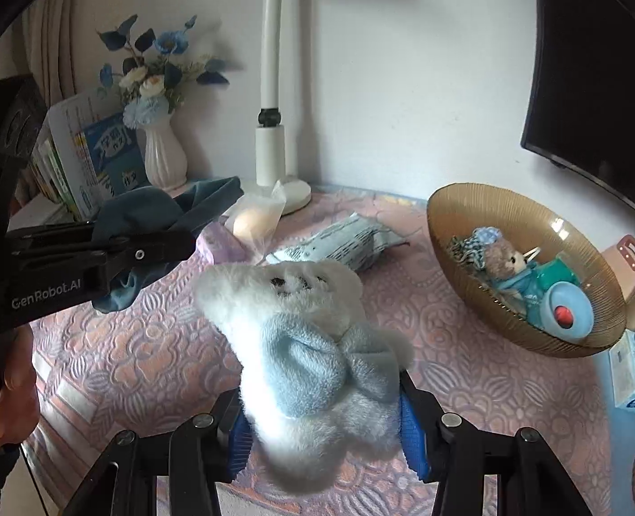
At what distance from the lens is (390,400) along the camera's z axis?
0.260ft

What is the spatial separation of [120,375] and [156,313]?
0.261 ft

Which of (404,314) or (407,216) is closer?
(404,314)

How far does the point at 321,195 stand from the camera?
44.1 cm

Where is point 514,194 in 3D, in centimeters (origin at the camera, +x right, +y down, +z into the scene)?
(27.7, -10.1, 31.5)

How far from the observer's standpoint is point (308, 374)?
0.248 feet

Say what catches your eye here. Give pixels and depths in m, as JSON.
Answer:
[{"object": "blue bow", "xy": [307, 341], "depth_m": 0.081}, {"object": "grey wipes pack", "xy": [346, 247], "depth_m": 0.282}, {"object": "small teddy bear", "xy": [505, 263], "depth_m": 0.223}]

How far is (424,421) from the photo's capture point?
6.7cm

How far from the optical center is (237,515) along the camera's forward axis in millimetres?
114

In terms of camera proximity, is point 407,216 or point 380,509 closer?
point 380,509

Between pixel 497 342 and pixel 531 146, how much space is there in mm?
250

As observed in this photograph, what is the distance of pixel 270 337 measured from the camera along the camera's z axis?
83 mm

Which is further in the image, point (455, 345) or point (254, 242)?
point (254, 242)

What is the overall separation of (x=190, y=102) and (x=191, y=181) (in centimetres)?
17.7

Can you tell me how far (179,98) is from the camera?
0.406m

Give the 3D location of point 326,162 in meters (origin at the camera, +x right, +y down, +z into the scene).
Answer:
(0.015, -0.172, 0.477)

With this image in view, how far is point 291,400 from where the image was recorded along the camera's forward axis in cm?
7.2

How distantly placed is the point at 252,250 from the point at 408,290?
0.181m
